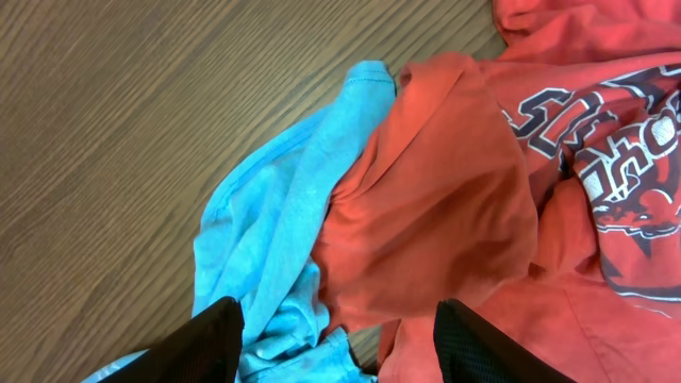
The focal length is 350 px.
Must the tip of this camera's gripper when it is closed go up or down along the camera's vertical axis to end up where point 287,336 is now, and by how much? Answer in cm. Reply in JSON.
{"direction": "down", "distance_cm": 7.4}

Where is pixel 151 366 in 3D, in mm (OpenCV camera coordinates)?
(-31, 30, 57)

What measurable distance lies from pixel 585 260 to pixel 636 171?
68mm

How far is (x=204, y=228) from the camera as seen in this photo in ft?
0.95

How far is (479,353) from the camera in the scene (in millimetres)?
68

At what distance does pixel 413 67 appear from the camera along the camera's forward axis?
0.20 metres

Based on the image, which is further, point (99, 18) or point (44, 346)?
point (44, 346)

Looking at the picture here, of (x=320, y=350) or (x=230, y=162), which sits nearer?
(x=320, y=350)

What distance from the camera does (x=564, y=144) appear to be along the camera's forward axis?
226mm

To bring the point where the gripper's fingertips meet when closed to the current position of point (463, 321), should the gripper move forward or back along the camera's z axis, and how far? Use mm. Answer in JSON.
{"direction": "back", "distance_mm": 19}

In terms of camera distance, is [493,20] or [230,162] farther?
[230,162]

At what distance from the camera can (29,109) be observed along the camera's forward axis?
32.0 centimetres

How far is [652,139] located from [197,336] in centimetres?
23.6

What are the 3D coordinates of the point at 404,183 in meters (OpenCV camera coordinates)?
(0.043, -0.004, 0.220)

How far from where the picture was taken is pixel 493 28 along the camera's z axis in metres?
0.26

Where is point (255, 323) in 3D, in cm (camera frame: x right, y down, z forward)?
(-5.9, 9.6, 24.7)

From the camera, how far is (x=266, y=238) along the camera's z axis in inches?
9.93

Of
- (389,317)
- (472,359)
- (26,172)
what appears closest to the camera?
(472,359)

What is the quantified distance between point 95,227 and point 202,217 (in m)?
0.11

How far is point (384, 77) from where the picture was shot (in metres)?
0.25

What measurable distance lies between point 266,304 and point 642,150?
0.24 meters

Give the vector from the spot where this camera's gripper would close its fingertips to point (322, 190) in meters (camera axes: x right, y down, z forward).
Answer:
(-0.009, -0.034, 0.135)

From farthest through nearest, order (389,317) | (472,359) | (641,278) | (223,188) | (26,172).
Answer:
(26,172), (223,188), (389,317), (641,278), (472,359)

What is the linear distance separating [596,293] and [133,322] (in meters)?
0.39

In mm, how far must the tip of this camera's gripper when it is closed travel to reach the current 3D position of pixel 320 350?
191

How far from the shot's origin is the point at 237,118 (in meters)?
0.29

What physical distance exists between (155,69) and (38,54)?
12.0cm
